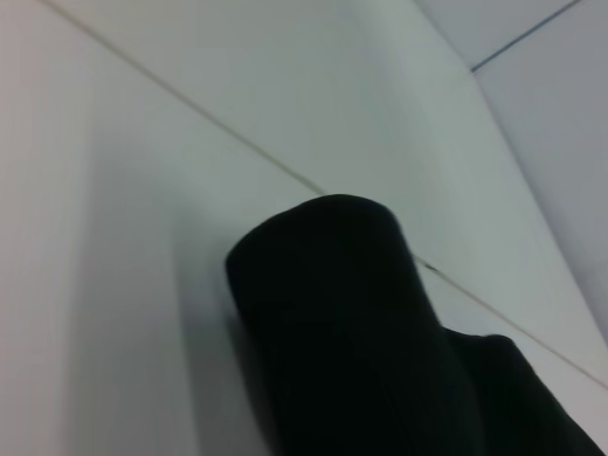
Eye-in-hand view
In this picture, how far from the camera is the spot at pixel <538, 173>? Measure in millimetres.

Roughly 1005 mm from the viewpoint.

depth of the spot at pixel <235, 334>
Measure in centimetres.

About 26.8 cm from the camera.

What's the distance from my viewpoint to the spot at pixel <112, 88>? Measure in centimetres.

About 28.6 cm from the camera.

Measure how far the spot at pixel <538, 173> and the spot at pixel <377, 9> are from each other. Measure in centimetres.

About 37.1 cm.

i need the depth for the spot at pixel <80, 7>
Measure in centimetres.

About 29.5 cm.

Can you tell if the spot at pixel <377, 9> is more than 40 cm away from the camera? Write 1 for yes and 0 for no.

1

